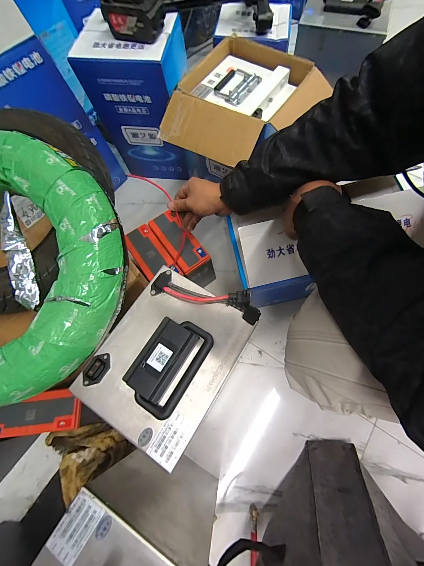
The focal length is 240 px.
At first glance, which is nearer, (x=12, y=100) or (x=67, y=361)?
(x=67, y=361)

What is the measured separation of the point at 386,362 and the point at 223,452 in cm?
52.5

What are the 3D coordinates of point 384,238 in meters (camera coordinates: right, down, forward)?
(0.187, -0.049, 0.247)

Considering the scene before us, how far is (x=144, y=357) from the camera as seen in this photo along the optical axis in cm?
35.9

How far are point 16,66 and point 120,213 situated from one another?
40.5cm

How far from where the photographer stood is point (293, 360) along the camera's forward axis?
1.116ft

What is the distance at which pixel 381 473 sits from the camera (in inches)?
21.52

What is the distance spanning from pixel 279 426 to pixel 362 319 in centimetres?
48.9

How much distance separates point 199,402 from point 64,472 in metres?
0.499

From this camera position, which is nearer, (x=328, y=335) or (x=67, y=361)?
(x=328, y=335)

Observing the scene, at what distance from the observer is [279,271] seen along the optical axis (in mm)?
511

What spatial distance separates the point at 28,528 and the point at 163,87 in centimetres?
103.6

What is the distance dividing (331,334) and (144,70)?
678mm

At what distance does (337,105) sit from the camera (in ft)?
0.997

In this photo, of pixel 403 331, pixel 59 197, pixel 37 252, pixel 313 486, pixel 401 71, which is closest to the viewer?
pixel 403 331

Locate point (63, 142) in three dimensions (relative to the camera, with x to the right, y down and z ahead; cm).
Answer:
(-25.7, -25.0, 44.3)

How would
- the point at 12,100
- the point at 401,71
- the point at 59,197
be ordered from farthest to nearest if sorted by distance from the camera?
the point at 12,100 > the point at 59,197 > the point at 401,71

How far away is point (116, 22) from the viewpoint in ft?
1.729

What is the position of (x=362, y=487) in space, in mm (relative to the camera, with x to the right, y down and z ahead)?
(301, 400, 472)

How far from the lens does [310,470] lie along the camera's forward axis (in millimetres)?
529

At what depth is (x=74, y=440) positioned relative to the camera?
22.54 inches

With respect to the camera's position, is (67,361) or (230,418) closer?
(67,361)

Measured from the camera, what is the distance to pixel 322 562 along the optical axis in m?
0.386
